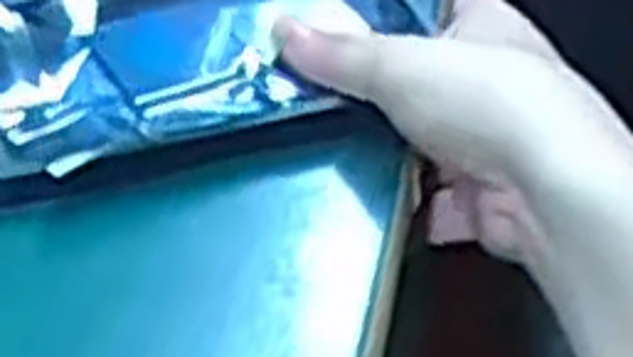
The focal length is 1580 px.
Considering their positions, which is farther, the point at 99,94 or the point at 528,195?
the point at 99,94

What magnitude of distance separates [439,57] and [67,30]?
133mm

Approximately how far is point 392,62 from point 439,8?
86 mm

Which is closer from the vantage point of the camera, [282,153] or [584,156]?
[584,156]

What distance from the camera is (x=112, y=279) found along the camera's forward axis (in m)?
0.451

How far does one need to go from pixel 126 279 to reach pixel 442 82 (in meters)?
0.111

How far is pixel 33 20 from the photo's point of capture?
532 mm

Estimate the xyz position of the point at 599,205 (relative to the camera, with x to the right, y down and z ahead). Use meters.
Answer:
(0.080, 0.008, 0.449)

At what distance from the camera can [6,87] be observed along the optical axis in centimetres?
50.9

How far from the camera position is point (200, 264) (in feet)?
1.507

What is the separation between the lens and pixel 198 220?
473 mm

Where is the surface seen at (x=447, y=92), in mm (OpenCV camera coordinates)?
(39, -26, 474)

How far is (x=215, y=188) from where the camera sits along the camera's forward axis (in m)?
0.485

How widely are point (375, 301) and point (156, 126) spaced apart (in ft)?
0.325

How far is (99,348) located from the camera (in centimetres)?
43.6

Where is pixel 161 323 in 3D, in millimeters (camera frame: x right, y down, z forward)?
(-43, 41, 443)

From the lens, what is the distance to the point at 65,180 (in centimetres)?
47.1

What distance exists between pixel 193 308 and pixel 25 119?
0.097 m

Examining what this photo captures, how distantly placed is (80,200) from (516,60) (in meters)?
0.136

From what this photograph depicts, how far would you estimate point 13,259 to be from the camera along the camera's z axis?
45.1 centimetres
